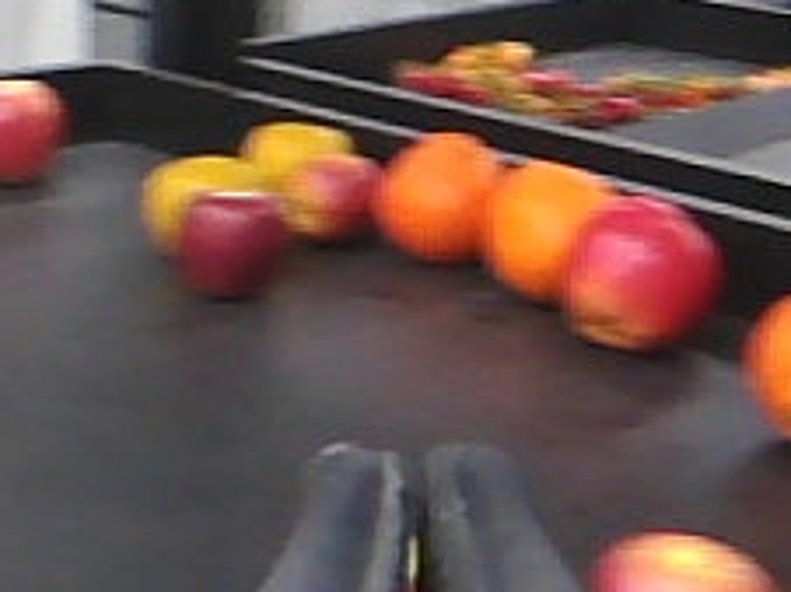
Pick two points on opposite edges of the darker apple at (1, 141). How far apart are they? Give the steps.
Physical size ≈ 8.2 cm
Opposite edges: (1, 82), (1, 183)
Apparent size = 183 - 82 = 101 px
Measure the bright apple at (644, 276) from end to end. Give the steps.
Physical size ≈ 9.2 cm
Opposite edges: (627, 347), (663, 201)
Apparent size = √((663 - 627)² + (347 - 201)²) = 150 px
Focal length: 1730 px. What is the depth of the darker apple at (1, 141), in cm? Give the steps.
Distance = focal length × physical size / apparent size = 1730 × 8.2 / 101 = 140.5 cm
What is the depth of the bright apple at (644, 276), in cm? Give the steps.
Distance = focal length × physical size / apparent size = 1730 × 9.2 / 150 = 106.1 cm
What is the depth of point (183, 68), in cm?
158.2
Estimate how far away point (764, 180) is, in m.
1.24
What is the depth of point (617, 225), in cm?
104.9
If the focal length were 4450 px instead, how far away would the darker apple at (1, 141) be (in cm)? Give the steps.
Distance = focal length × physical size / apparent size = 4450 × 8.2 / 101 = 361.3 cm
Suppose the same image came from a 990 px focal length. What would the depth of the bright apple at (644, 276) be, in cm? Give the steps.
Distance = focal length × physical size / apparent size = 990 × 9.2 / 150 = 60.7 cm
